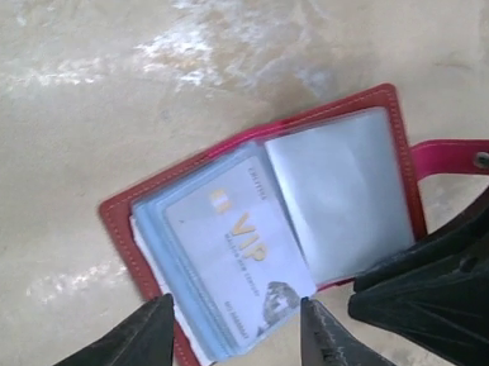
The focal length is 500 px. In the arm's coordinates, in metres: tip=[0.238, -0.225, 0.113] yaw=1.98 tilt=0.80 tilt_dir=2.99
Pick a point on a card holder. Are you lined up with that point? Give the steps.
Card holder: pixel (430, 157)
Where the gripper would land if it went straight down: (144, 244)
Error right in the image ≈ 0.168 m
Error up in the image ≈ 0.037 m
Image right, in the arm's axes = (cos(yaw), sin(yaw)) = (cos(1.98), sin(1.98)) = (-0.398, 0.917)
Image up, in the arm's axes = (-sin(yaw), cos(yaw)) = (-0.917, -0.398)
Move = error right · image right + error up · image up = 0.168 · (-0.398, 0.917) + 0.037 · (-0.917, -0.398) = (-0.101, 0.139) m
New position = tip + move = (0.238, -0.225) + (-0.101, 0.139) = (0.137, -0.086) m
Distance to move = √((-0.101)² + 0.139²) = 0.172 m
Lined up (within 0.02 m)? 0.172 ≥ 0.02, so no
